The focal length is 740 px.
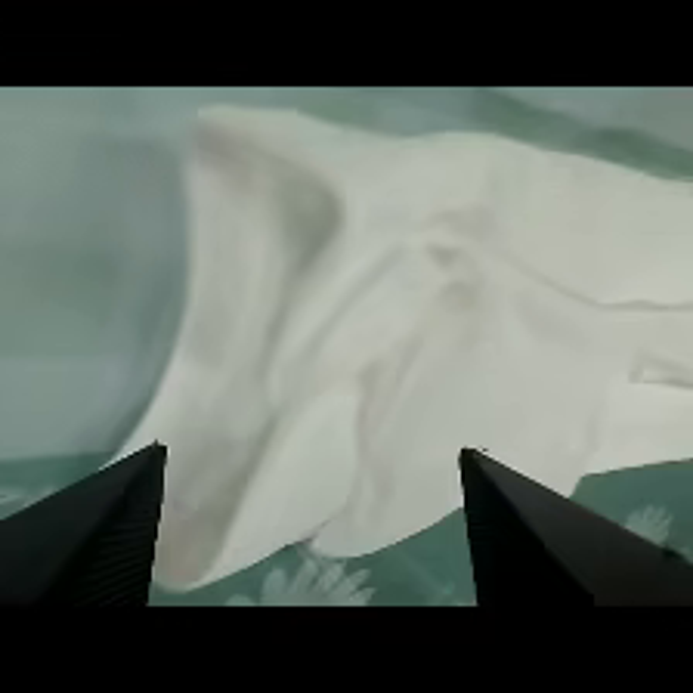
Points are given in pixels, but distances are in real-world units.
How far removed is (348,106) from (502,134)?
7.5cm

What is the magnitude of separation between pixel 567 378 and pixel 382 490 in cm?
12.4

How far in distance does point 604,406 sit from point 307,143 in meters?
0.284

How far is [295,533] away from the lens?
1.130ft

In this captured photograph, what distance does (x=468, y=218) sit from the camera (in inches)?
11.71

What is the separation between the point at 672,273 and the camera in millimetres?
406

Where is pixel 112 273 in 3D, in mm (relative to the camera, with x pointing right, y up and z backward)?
(-64, 26, -226)

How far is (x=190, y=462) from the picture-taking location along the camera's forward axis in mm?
285

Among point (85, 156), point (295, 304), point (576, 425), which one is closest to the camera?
point (85, 156)

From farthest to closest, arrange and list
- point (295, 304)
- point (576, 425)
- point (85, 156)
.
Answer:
point (576, 425), point (295, 304), point (85, 156)

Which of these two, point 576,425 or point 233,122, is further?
point 576,425

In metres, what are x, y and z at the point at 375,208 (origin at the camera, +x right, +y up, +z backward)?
(0.019, 0.054, -0.269)

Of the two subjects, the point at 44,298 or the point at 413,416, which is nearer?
the point at 44,298

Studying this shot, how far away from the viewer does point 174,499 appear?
0.291 meters

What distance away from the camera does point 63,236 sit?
21.2 cm

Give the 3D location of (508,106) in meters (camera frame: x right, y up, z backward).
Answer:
(0.070, 0.094, -0.278)

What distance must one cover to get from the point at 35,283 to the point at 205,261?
52 mm

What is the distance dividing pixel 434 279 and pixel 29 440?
0.545 ft

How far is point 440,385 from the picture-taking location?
0.346m

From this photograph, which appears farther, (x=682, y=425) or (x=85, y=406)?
(x=682, y=425)

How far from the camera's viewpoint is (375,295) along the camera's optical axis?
0.959 ft

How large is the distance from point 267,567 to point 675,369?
0.291 m

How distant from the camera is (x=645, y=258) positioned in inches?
15.08
